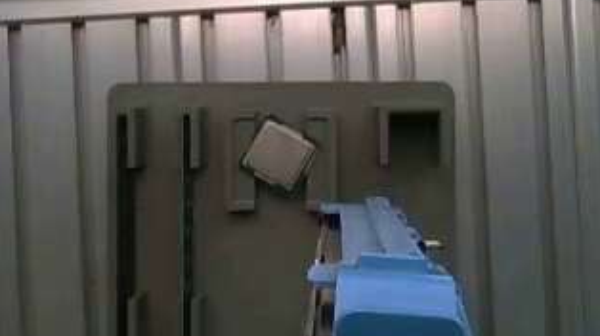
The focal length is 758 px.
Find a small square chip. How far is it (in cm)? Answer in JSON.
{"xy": [278, 151], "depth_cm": 43.9}
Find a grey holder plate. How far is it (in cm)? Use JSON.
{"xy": [276, 208], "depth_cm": 44.7}
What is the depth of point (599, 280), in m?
0.456
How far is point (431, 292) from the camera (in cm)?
11.9
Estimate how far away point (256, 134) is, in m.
0.442
